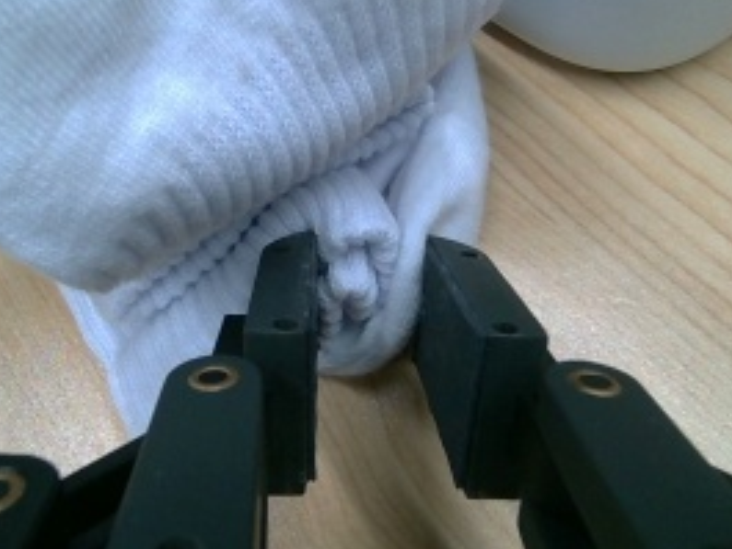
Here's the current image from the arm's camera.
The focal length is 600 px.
whats closer to the camera the surface at 75,6 or the surface at 586,75
Answer:
surface at 75,6
What distance is the surface at 517,280 from the camera at in cm? Just the number.
Answer:
12
Does the camera see the surface at 341,321 at a greater distance than the surface at 617,155?
Answer:
no
How much distance separates the camera from the surface at 368,277 in cm? Just the number.
Answer:
9
How far off is the surface at 515,128 from whoever took this picture in cm? Just the number.
Answer:
14
